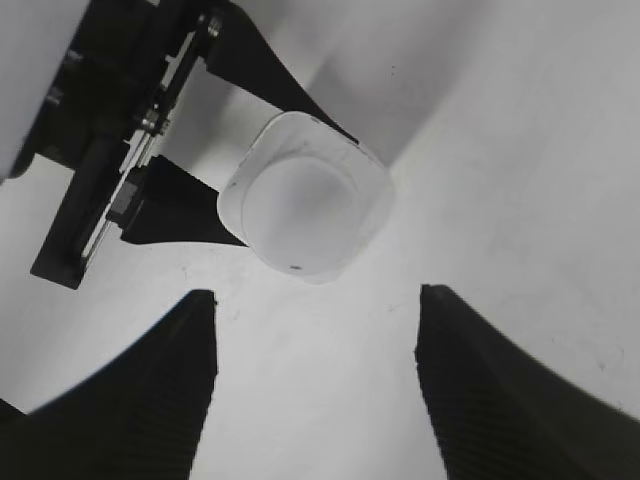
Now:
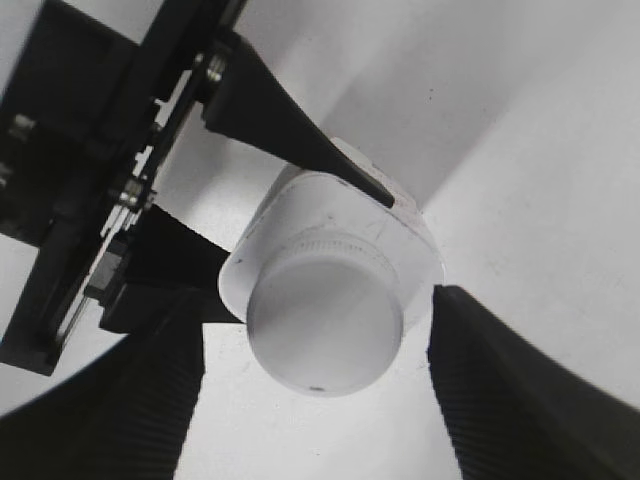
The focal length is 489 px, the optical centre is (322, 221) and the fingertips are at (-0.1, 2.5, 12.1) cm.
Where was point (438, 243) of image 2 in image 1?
[398, 192]
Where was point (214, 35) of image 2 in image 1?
[212, 3]
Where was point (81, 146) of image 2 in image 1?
[116, 74]
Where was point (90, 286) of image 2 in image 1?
[111, 211]
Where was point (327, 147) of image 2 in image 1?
[302, 92]
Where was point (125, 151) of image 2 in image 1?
[147, 87]
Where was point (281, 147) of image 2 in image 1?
[266, 91]
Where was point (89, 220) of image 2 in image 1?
[115, 144]
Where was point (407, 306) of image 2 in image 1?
[367, 213]
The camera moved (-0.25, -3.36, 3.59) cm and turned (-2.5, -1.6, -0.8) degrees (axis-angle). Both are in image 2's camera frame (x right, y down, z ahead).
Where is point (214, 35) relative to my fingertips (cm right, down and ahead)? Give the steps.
Match in image 1: (212, 3)
Lens distortion: small
Corrected for the turn = (212, 3) rotated by (2.5, 1.6, 0.8) degrees = (227, -23)
Disparity in y = -23 - 35 = -58 px
Pixels from centre = -23 - 221 = -244 px
Depth = (focal length * move down - pixels from centre * move ahead) / disparity = (489 * (-3.36) - (-244) * 3.59) / (-58) = (-1643.04 - (-875.96)) / (-58) = -767.08 / (-58) = 13.2 cm
Right of the camera = (x - centre x) * depth / focal length = (214 - 322) * 13.2 / 489 = -2.9 cm
Down from the camera = (y - centre y) * depth / focal length = (35 - 221) * 13.2 / 489 = -5.0 cm
From the fingertips = (right, down, depth) - fingertips = (-2.9, -5.0, 13.2) - (-0.1, 2.5, 12.1) = (-2.8, -7.5, 1.1) cm
Between the fingers? no
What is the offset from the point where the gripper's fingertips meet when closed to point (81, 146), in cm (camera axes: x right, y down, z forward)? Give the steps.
Match in image 1: (116, 74)
Lens distortion: small
Corrected for the turn = (116, 74) rotated by (2.5, 1.6, 0.8) degrees = (131, 49)
Disparity in y = 49 - 146 = -97 px
Pixels from centre = 49 - 221 = -172 px
Depth = (focal length * move down - pixels from centre * move ahead) / disparity = (489 * (-3.36) - (-172) * 3.59) / (-97) = (-1643.04 - (-617.48)) / (-97) = -1025.56 / (-97) = 10.6 cm
Right of the camera = (x - centre x) * depth / focal length = (81 - 322) * 10.6 / 489 = -5.2 cm
Down from the camera = (y - centre y) * depth / focal length = (146 - 221) * 10.6 / 489 = -1.6 cm
From the fingertips = (right, down, depth) - fingertips = (-5.2, -1.6, 10.6) - (-0.1, 2.5, 12.1) = (-5.1, -4.1, -1.5) cm
Between the fingers? no
